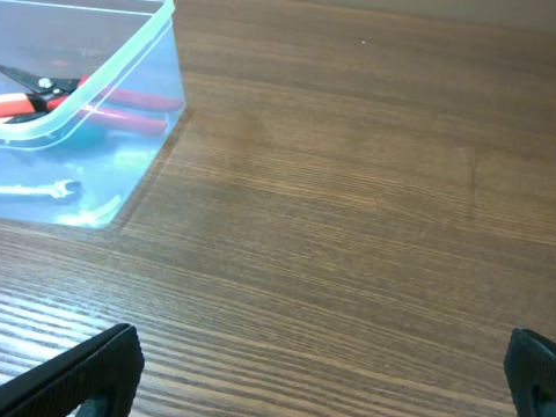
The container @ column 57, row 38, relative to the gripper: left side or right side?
Should be left.

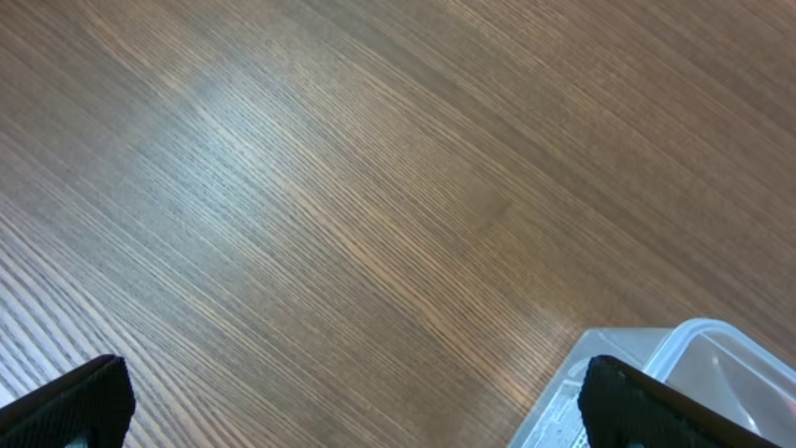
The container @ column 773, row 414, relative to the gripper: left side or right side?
Should be right.

